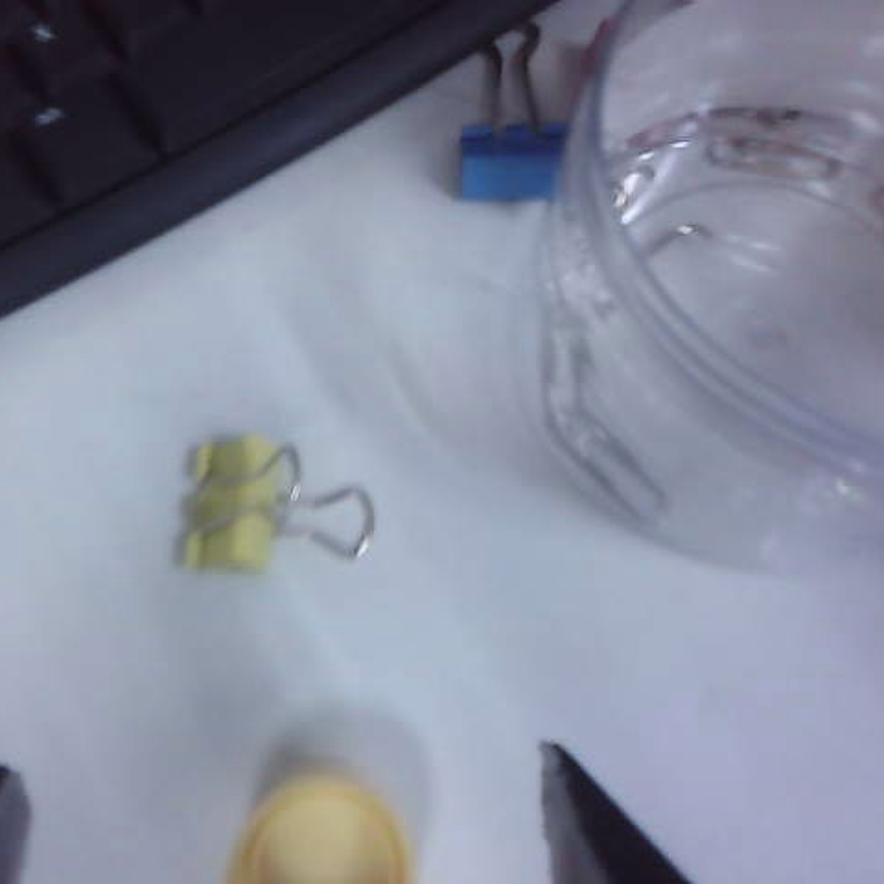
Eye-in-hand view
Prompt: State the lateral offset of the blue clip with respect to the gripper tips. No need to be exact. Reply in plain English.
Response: The lateral shift required before the jaws line up with the blue clip is 4 cm to the right.

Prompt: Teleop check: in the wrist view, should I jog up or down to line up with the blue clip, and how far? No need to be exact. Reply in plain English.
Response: The vertical component of the blue clip's offset from the gripper axis, in the wrist image, is 4 cm up.

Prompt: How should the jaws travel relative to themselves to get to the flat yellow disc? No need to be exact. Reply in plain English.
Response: In the end effector's own frame, reaching the flat yellow disc takes a move of 0 cm to the right, 6 cm down and 3 cm forward.

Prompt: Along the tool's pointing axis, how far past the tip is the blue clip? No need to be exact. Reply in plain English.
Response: To be level with the blue clip, the gripper must still advance 13 cm.

